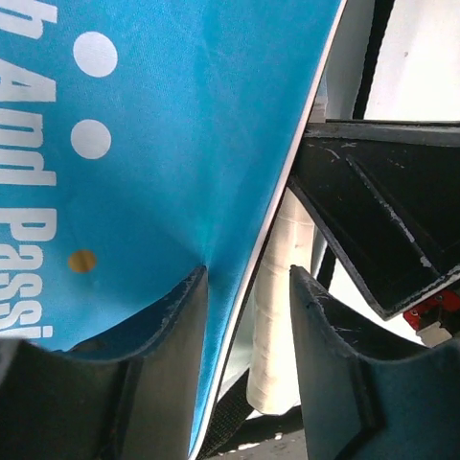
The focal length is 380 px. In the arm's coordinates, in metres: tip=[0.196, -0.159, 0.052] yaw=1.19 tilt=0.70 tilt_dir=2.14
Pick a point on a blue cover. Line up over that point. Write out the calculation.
Blue cover: at (117, 129)
Where the gripper would land: (246, 276)
Gap right in the picture ≈ -0.042 m
Gap up in the picture ≈ 0.057 m
Picture right, in the arm's axes = (cos(yaw), sin(yaw)) = (cos(1.19), sin(1.19)) = (0.372, 0.928)
Picture up, in the arm's axes = (-sin(yaw), cos(yaw)) = (-0.928, 0.372)
Move = gap right × picture right + gap up × picture up = -0.042 × (0.372, 0.928) + 0.057 × (-0.928, 0.372) = (-0.069, -0.018) m
Goal = tip + move = (0.196, -0.159) + (-0.069, -0.018) = (0.127, -0.177) m
Distance to move = √((-0.069)² + (-0.018)²) = 0.071 m
Lined up before the move (within 0.02 m)? 0.071 ≥ 0.02, so no
